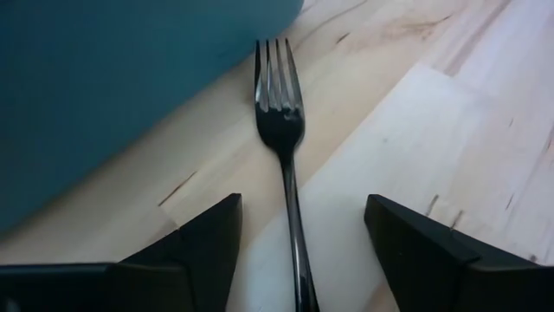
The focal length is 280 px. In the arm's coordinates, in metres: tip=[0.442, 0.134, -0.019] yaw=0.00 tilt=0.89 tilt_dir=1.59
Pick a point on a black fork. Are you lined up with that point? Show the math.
Black fork: pixel (281, 130)
Where the gripper would land, going straight down: (305, 207)
Offset right in the image ≈ -0.009 m
Offset up in the image ≈ 0.019 m
Image right, in the arm's axes = (cos(yaw), sin(yaw)) = (cos(0.00), sin(0.00)) = (1.000, 0.000)
Image up, in the arm's axes = (-sin(yaw), cos(yaw)) = (0.000, 1.000)
Move = offset right × image right + offset up × image up = -0.009 × (1.000, 0.000) + 0.019 × (0.000, 1.000) = (-0.009, 0.019) m
New position = tip + move = (0.442, 0.134) + (-0.009, 0.019) = (0.433, 0.153) m
Length of the move = √((-0.009)² + 0.019²) = 0.021 m
Lined up (within 0.02 m)? 0.021 ≥ 0.02, so no
